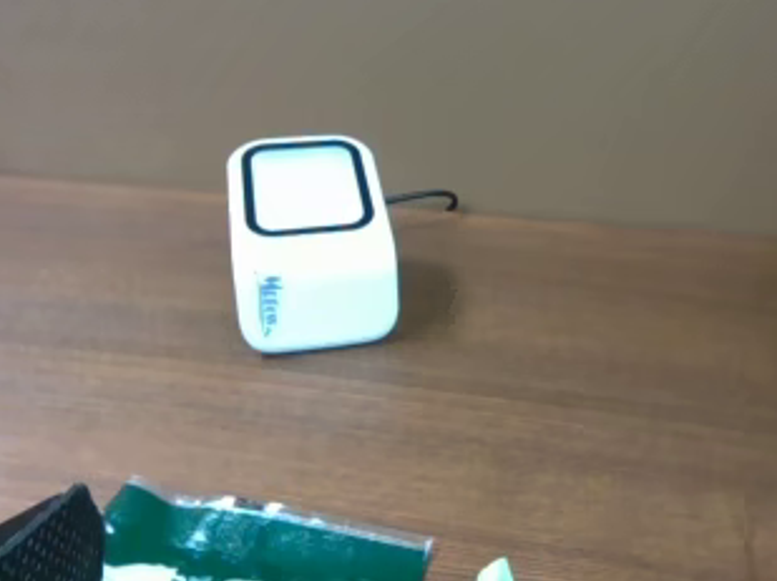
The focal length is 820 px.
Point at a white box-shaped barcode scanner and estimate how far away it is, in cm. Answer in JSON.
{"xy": [310, 225], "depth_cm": 45.4}
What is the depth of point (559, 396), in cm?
42.7
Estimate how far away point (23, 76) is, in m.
0.640
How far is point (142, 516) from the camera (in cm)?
33.7
